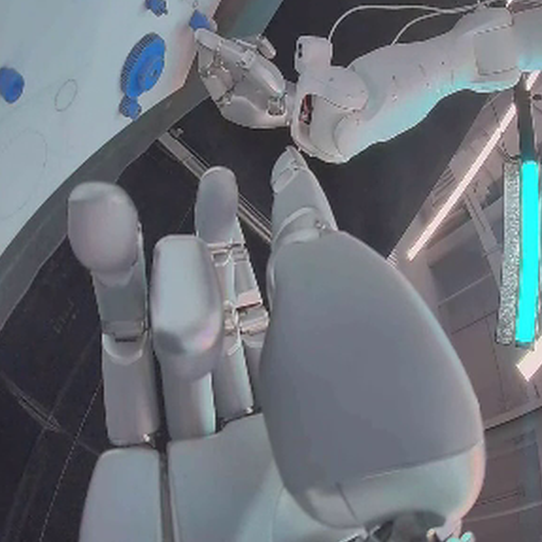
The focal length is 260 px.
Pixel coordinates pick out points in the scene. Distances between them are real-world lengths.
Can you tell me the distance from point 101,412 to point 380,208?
149.5 cm

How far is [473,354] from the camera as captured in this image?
2.402 m

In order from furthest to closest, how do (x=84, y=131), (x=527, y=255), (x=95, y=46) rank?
1. (x=527, y=255)
2. (x=84, y=131)
3. (x=95, y=46)

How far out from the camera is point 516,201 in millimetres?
444

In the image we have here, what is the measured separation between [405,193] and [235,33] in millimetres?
1171

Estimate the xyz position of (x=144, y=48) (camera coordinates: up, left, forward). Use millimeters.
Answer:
(186, 140, 216)

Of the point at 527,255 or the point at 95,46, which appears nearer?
the point at 95,46

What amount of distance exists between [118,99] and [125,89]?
0.082 feet

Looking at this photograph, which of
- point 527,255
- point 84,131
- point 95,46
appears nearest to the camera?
point 95,46

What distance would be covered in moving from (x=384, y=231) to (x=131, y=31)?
4.771 feet

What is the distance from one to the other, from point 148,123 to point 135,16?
224 millimetres

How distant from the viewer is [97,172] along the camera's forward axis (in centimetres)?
31.3

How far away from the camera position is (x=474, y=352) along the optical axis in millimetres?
2386

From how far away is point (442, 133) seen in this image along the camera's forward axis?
3.592 feet

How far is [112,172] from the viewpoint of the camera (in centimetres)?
36.0

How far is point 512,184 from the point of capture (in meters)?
0.450

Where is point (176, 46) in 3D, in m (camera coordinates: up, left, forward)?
(0.248, 0.139, 0.293)

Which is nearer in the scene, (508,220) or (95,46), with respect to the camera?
(95,46)

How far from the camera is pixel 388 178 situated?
1225 mm

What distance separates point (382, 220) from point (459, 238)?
1923mm

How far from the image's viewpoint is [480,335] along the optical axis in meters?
2.359

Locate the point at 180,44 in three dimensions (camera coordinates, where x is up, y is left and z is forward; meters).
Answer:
(0.254, 0.136, 0.298)

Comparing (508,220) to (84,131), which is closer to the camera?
(84,131)
